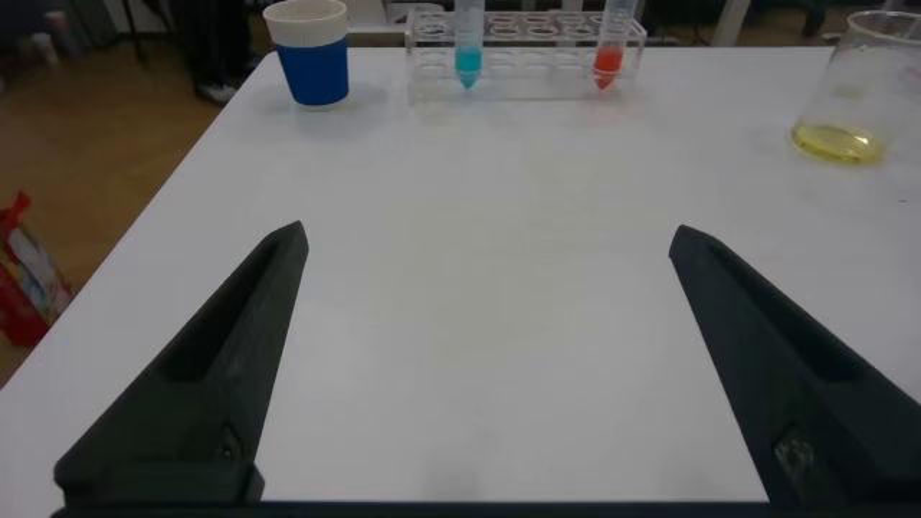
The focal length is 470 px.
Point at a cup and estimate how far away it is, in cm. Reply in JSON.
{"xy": [308, 22], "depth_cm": 41.2}
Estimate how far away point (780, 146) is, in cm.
43.5
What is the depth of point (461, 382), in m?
0.254
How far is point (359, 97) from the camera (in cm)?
50.7
